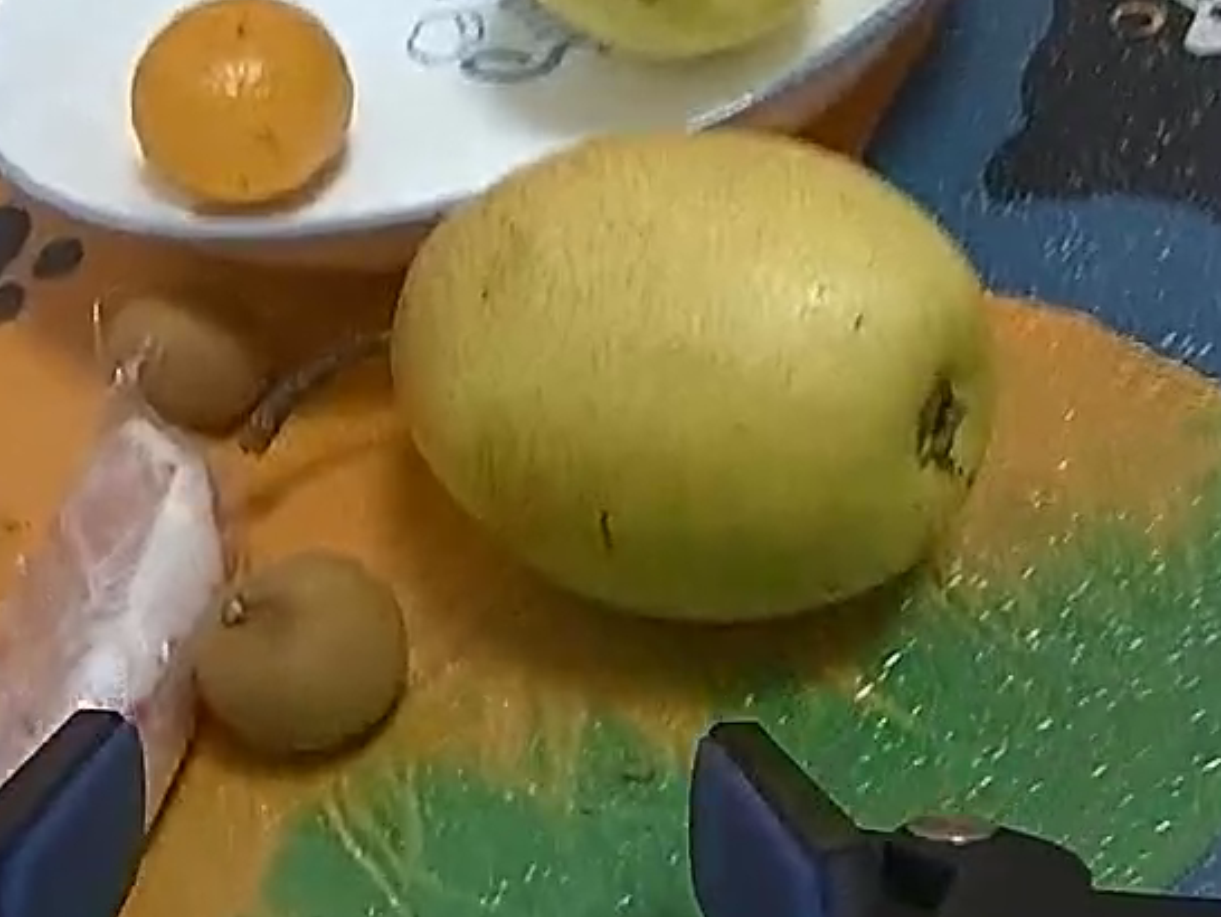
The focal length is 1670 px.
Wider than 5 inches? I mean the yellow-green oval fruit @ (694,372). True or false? false
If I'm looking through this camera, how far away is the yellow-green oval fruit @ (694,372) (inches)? Around 7.3 inches.
